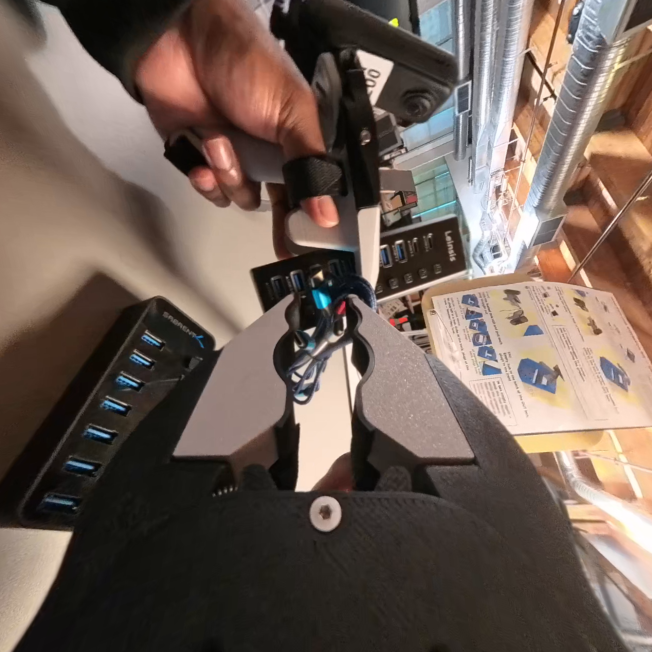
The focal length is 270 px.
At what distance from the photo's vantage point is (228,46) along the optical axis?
132 mm

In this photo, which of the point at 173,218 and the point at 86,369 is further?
the point at 173,218

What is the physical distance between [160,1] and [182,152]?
61 mm

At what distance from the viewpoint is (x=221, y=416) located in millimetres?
73

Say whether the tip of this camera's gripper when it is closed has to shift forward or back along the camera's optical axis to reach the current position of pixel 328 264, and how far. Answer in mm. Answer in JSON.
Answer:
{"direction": "forward", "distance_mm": 35}

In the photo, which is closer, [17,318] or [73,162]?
[17,318]

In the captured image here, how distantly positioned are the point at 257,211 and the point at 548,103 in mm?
6061

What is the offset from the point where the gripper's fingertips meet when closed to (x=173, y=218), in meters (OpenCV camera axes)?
(-0.114, -0.068, 0.053)

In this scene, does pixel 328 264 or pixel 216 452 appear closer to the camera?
pixel 216 452

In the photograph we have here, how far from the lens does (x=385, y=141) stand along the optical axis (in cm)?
200.0

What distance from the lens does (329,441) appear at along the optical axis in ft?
1.169

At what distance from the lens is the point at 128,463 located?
0.062 meters

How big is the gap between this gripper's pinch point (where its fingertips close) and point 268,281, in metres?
0.047

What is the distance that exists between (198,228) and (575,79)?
370.8 cm

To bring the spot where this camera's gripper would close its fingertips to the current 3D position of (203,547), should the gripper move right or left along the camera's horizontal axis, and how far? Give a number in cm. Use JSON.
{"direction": "left", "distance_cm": 1.9}

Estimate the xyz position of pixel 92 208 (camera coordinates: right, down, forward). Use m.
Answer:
(-0.133, -0.067, 0.155)

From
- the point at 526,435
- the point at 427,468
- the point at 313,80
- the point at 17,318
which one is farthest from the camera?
the point at 526,435

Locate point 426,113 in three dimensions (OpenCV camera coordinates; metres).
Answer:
(0.079, -0.166, 0.215)

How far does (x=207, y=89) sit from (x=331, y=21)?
9.2 cm

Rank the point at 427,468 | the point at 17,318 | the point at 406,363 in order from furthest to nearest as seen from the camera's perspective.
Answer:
the point at 17,318 → the point at 406,363 → the point at 427,468

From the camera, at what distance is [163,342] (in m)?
0.150

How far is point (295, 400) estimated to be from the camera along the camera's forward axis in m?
0.174

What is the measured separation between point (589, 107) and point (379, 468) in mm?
3862

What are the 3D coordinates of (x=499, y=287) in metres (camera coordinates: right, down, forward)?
(0.357, -0.079, 0.563)

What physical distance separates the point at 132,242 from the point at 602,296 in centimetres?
84.4

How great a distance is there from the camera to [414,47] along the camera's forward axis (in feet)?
0.594

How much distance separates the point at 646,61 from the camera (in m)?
2.635
